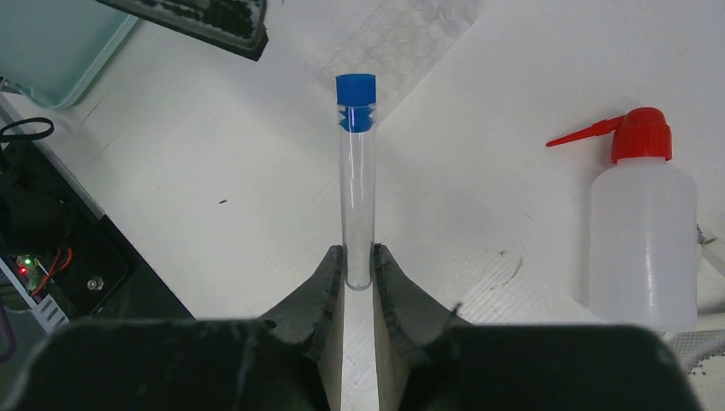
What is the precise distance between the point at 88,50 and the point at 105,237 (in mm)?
181

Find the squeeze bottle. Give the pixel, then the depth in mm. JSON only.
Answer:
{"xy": [643, 244], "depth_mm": 238}

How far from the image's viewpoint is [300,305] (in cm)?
8.6

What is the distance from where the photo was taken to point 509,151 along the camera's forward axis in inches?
11.89

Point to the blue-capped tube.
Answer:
(356, 187)

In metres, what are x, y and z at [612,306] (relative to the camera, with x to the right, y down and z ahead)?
(0.166, 0.065, 0.244)

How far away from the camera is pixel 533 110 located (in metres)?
0.301

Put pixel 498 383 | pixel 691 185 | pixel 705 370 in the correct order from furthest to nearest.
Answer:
1. pixel 705 370
2. pixel 691 185
3. pixel 498 383

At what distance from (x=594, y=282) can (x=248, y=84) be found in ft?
1.089

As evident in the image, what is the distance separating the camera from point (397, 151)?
318 mm

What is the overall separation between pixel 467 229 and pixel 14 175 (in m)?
0.451

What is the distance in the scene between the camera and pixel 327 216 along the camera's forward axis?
1.068ft

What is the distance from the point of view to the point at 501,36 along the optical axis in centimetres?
31.0

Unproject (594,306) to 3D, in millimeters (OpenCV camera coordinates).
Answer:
(161, 68, 255)

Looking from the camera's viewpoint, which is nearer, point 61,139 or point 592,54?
point 592,54

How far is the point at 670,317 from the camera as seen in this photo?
0.239 meters

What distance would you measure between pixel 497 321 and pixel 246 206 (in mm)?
238

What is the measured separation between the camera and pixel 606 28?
11.63 inches

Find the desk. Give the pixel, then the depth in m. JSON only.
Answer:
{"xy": [256, 171], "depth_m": 0.340}

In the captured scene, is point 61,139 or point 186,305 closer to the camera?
point 186,305

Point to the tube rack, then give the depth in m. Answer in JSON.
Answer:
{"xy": [393, 38], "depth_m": 0.325}
